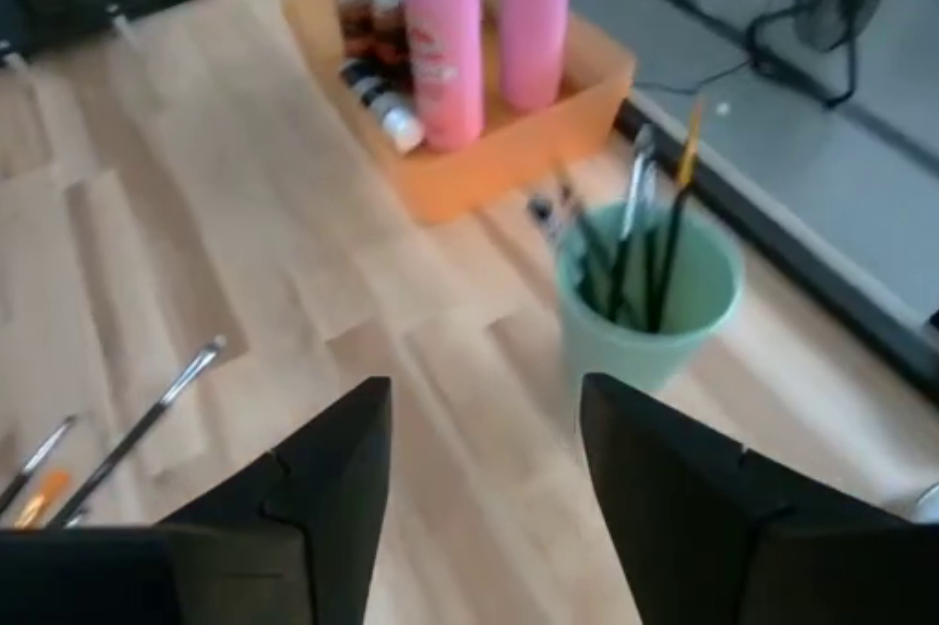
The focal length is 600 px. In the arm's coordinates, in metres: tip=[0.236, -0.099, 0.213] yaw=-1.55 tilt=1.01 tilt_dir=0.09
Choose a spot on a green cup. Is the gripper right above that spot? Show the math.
Green cup: at (639, 356)
Where the gripper would land: (515, 609)
Gap right in the image: about 0.062 m
Gap up in the image: about 0.085 m
Image right, in the arm's axes = (cos(yaw), sin(yaw)) = (cos(-1.55), sin(-1.55)) = (0.021, -1.000)
Image up, in the arm's axes = (-sin(yaw), cos(yaw)) = (1.000, 0.021)
Move = gap right * image right + gap up * image up = 0.062 * (0.021, -1.000) + 0.085 * (1.000, 0.021) = (0.086, -0.060) m
Goal = tip + move = (0.236, -0.099) + (0.086, -0.060) = (0.322, -0.159) m
Distance to move = sqrt(0.086^2 + (-0.060)^2) = 0.105 m
Lined up (within 0.02 m)? 0.105 >= 0.02, so no
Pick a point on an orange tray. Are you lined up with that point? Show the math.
Orange tray: at (447, 181)
Where the gripper would land: (515, 609)
Gap right in the image: about -0.027 m
Gap up in the image: about 0.247 m
Image right, in the arm's axes = (cos(yaw), sin(yaw)) = (cos(-1.55), sin(-1.55)) = (0.021, -1.000)
Image up, in the arm's axes = (-sin(yaw), cos(yaw)) = (1.000, 0.021)
Move = gap right * image right + gap up * image up = -0.027 * (0.021, -1.000) + 0.247 * (1.000, 0.021) = (0.246, 0.032) m
Goal = tip + move = (0.236, -0.099) + (0.246, 0.032) = (0.482, -0.067) m
Distance to move = sqrt(0.246^2 + 0.032^2) = 0.248 m
Lined up (within 0.02 m)? 0.248 >= 0.02, so no
